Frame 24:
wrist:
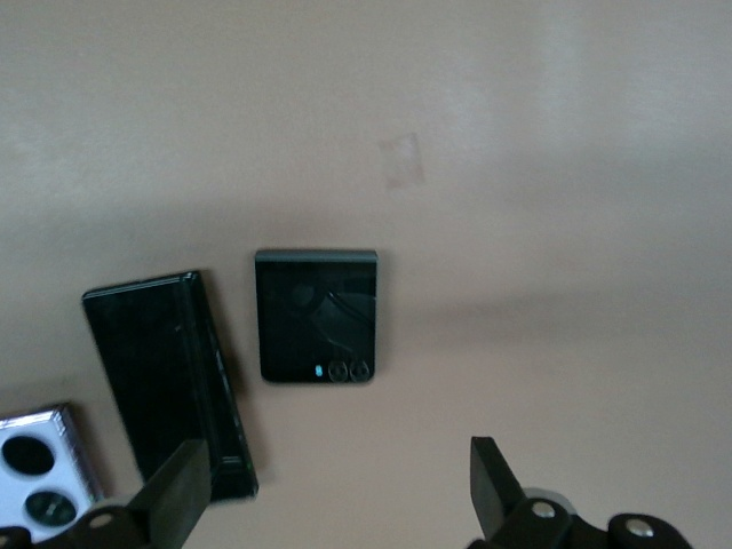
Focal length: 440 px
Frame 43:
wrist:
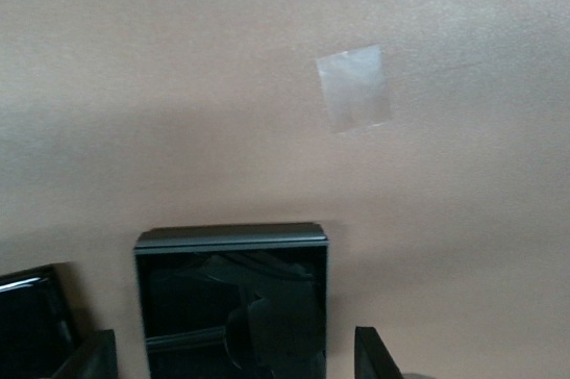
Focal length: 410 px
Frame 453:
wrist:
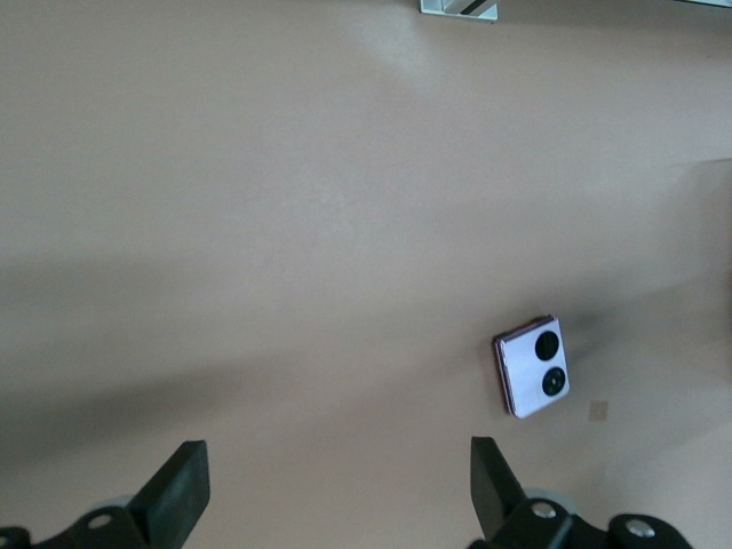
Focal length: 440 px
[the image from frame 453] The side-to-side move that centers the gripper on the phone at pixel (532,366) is 17 centimetres right.
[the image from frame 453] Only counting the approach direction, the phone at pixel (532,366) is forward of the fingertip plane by 27 centimetres.
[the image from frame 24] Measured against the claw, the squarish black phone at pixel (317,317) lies left.
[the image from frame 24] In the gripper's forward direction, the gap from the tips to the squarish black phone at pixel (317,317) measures 11 centimetres.
